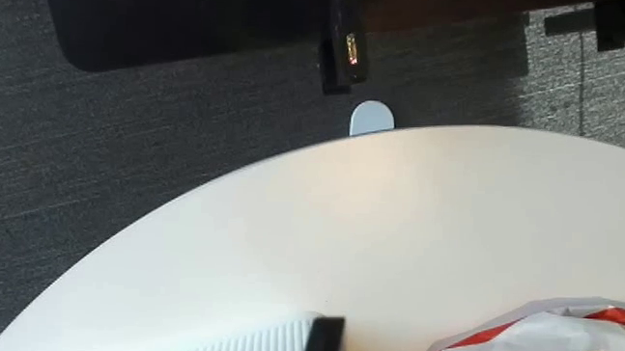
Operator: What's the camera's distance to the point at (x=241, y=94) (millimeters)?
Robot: The depth is 1354 millimeters.
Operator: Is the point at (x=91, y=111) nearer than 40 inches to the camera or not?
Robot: No.
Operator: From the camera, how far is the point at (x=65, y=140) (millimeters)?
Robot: Maybe 1362 millimeters.
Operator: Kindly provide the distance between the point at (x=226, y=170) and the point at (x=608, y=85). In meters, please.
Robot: Somewhere around 0.749 meters.
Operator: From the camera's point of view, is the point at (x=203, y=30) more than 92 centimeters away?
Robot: No.
